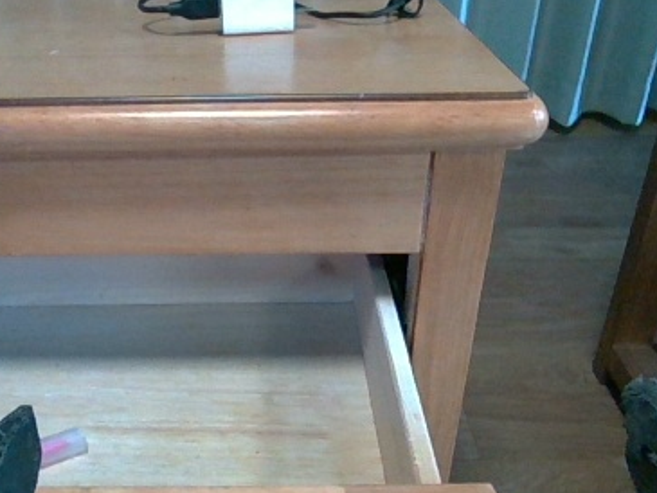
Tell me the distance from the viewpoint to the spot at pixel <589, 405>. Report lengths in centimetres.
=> 89.5
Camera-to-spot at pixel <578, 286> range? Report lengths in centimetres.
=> 114.1
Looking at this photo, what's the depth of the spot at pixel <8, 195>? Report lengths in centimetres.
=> 36.4
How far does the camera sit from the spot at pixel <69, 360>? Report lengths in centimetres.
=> 47.3
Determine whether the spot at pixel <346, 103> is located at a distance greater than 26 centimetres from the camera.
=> yes
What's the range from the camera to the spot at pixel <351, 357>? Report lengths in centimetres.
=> 48.9
